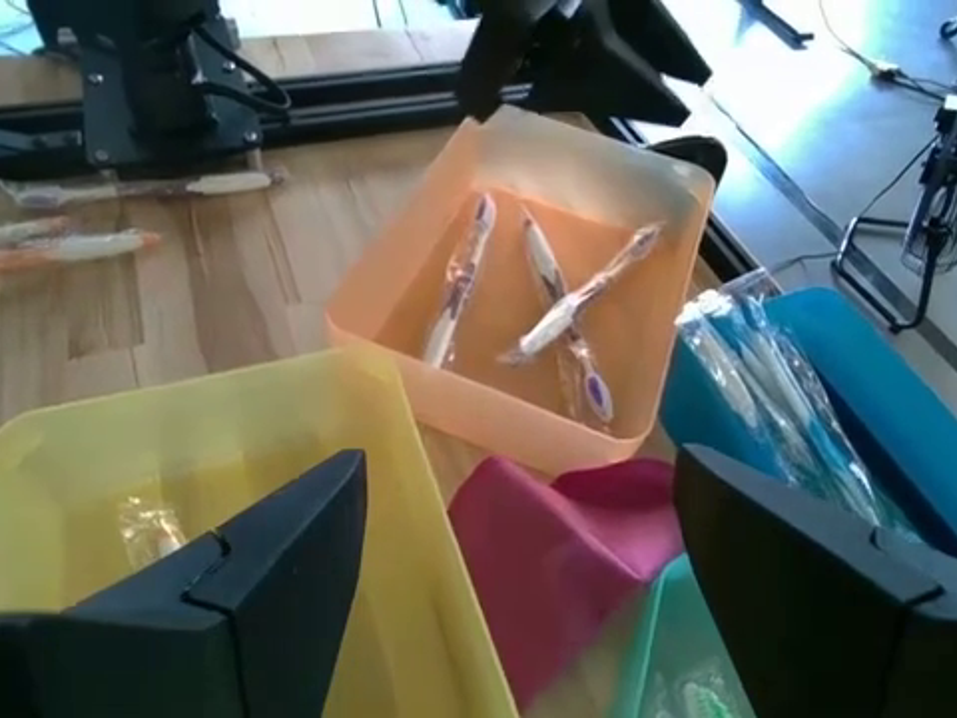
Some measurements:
<question>How far ahead of your fingertips is the orange bin near (531, 300), counting only the way the gripper faces?
Options: 0.155 metres | 0.231 metres | 0.104 metres | 0.343 metres</question>
<answer>0.343 metres</answer>
<question>How much farther forward along the gripper's pointing direction is the blue bin near (778, 407) than the fingertips?
Options: 0.226 metres | 0.428 metres</question>
<answer>0.226 metres</answer>
<question>Is the blue bin near (778, 407) to the gripper's left or to its right?
Options: right | left</question>
<answer>right</answer>
<question>Follow the gripper's pointing line: does it get within 0.046 metres of the orange bin near (531, 300)?
Options: No | Yes</question>
<answer>No</answer>
